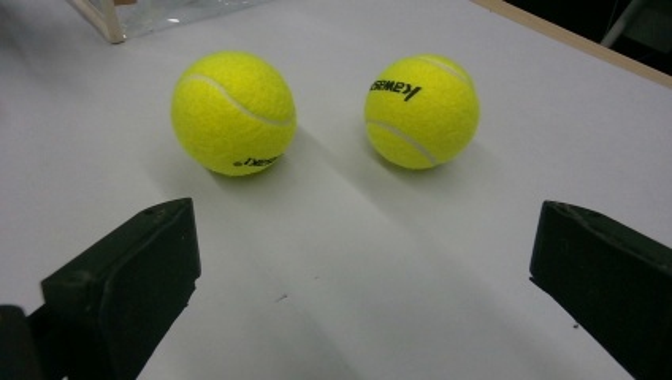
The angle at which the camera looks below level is 51 degrees.
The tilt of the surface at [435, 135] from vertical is 17 degrees.
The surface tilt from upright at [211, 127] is 31 degrees.
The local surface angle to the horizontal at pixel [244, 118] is 53 degrees.
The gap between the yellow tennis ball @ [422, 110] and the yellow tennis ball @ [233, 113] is 4 cm.
